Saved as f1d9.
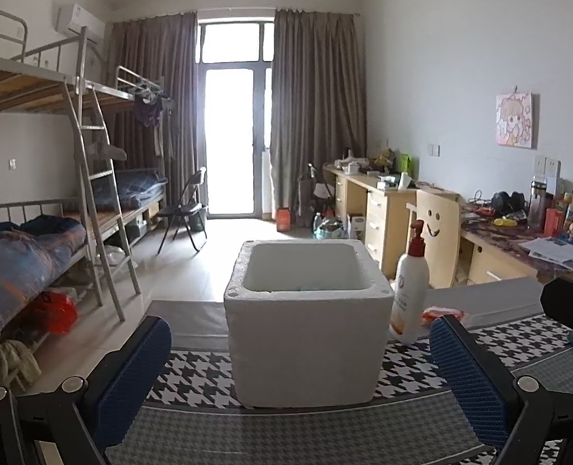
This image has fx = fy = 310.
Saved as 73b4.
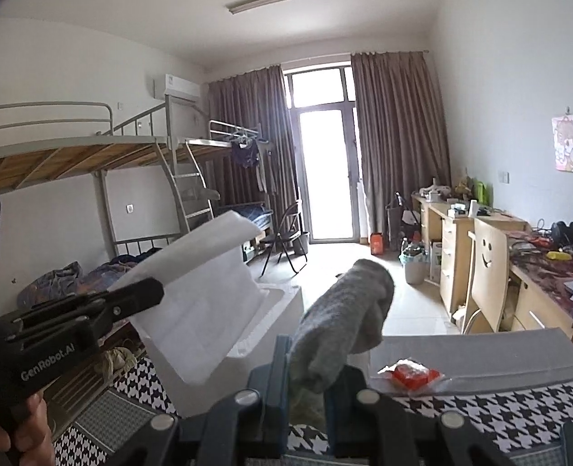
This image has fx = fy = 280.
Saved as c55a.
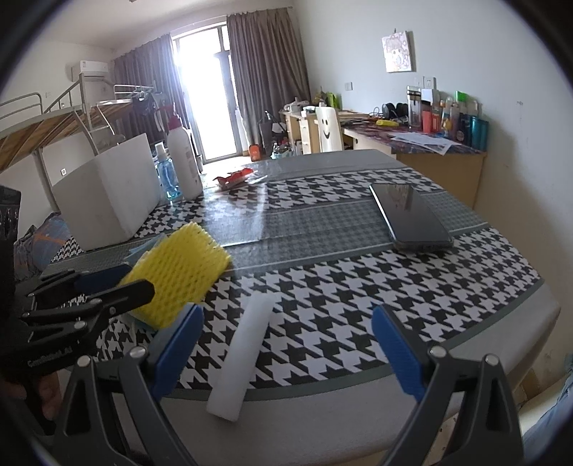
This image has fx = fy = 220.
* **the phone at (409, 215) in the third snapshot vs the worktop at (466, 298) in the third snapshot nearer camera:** the worktop
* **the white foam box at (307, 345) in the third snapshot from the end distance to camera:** 0.31 meters
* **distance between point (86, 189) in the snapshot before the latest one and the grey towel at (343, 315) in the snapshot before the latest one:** 2.80 meters
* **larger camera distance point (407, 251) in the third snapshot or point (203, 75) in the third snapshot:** point (203, 75) in the third snapshot
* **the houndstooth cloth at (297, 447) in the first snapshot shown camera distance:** 0.29 meters
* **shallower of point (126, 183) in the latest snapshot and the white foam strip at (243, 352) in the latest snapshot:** the white foam strip at (243, 352) in the latest snapshot
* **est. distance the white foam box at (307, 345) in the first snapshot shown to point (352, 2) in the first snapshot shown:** 4.41 meters
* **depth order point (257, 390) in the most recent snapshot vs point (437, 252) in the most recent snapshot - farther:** point (437, 252) in the most recent snapshot
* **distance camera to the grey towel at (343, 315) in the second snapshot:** 0.09 meters
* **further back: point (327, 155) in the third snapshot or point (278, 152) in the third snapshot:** point (278, 152) in the third snapshot
